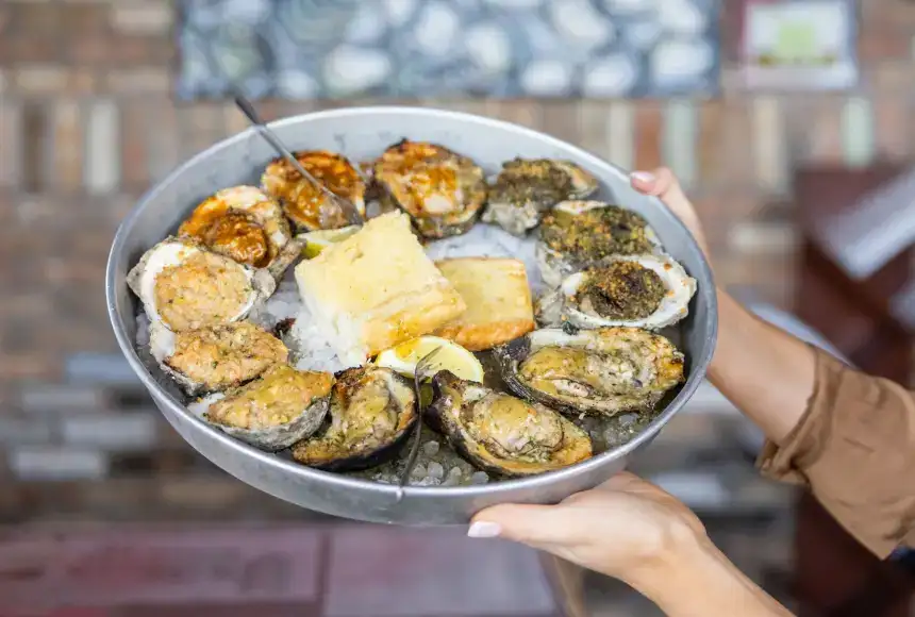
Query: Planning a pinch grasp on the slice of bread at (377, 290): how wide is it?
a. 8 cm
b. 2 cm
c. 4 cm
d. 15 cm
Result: a
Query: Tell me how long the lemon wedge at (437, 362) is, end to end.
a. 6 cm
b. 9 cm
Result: a
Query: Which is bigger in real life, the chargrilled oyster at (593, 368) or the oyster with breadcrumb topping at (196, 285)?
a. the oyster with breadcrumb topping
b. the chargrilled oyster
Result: b
